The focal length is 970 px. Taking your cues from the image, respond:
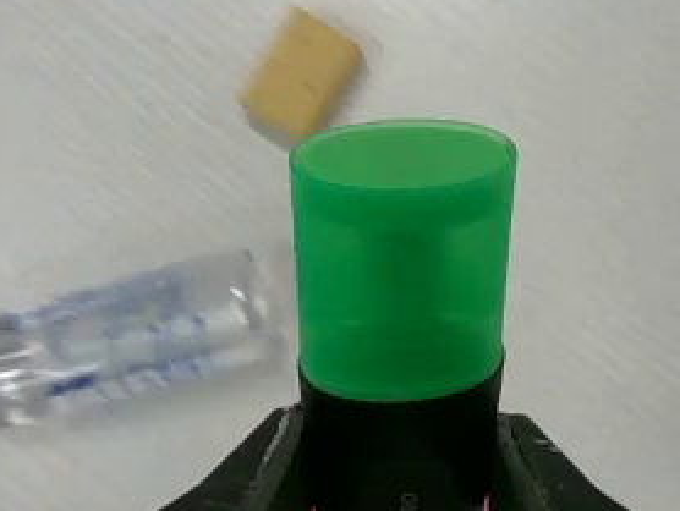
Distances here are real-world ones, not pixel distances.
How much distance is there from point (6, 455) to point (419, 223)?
0.724 feet

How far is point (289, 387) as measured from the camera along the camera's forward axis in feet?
0.913

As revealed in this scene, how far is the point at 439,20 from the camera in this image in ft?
0.880

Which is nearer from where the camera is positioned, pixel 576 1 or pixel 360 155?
pixel 360 155

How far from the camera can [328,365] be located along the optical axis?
0.116 metres

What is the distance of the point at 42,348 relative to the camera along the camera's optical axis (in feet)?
0.925

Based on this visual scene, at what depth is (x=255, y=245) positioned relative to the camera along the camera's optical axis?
0.276 metres

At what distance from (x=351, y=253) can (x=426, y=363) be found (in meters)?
0.017

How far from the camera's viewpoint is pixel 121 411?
0.283 meters

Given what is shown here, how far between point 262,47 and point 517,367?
115mm

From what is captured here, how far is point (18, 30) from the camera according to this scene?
0.278 m

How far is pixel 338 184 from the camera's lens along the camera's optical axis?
10.4 cm

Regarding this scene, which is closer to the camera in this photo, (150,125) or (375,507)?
(375,507)

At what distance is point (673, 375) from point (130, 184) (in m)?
0.164

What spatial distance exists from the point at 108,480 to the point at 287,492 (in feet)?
0.635

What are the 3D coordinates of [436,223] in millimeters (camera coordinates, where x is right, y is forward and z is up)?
(10, 104, 3)

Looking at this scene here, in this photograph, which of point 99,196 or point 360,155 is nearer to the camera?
point 360,155

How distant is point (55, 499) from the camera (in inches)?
11.26

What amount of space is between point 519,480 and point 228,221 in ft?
0.592

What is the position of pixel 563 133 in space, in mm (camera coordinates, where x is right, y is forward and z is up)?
(63, 267, 34)

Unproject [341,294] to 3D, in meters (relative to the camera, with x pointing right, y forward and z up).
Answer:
(0.000, 0.111, -0.005)
